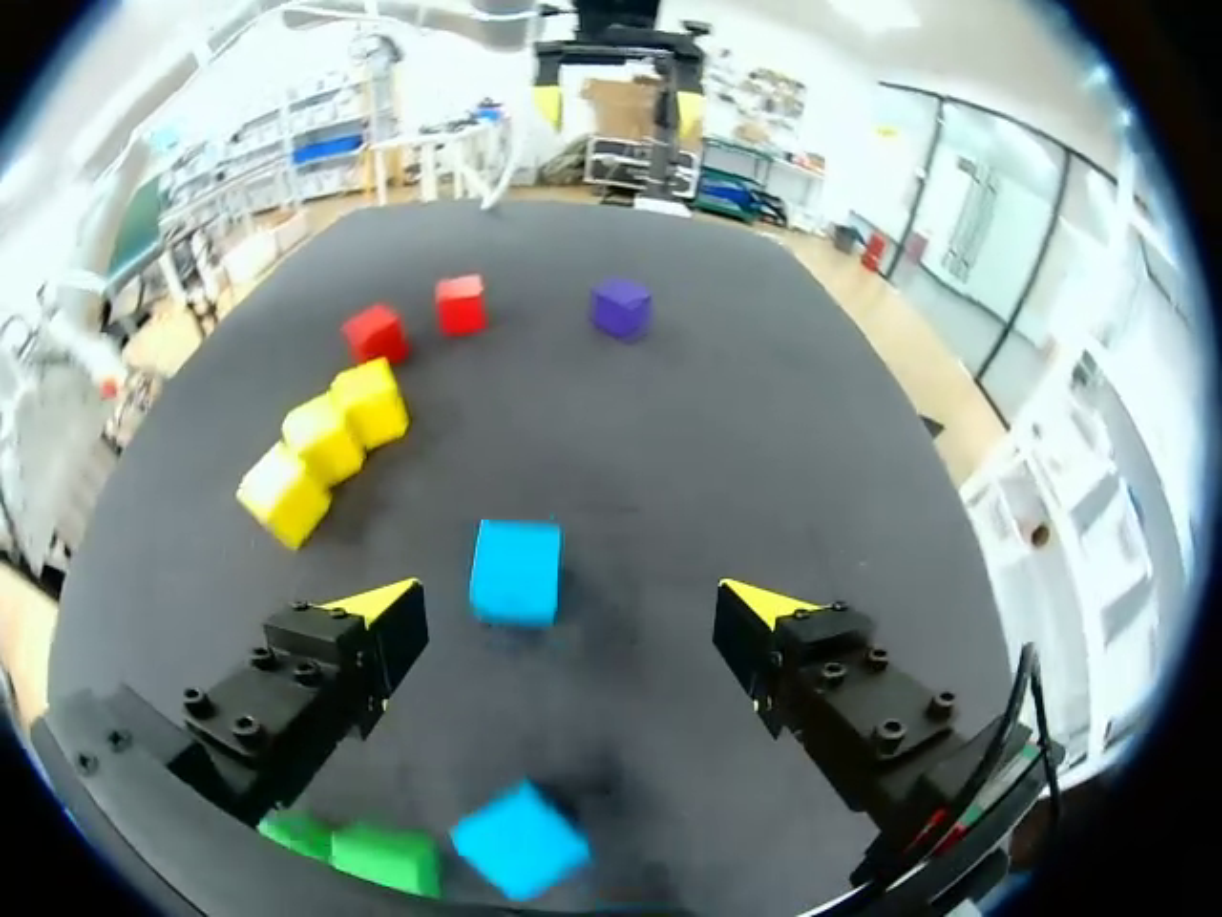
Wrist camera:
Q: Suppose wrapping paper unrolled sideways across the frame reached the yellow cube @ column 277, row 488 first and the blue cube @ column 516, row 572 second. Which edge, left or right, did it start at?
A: left
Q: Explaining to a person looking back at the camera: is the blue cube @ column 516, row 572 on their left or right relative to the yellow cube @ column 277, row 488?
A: left
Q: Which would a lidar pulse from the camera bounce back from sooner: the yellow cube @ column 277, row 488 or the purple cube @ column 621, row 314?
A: the yellow cube
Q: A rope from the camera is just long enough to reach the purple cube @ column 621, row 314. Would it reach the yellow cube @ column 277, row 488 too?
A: yes
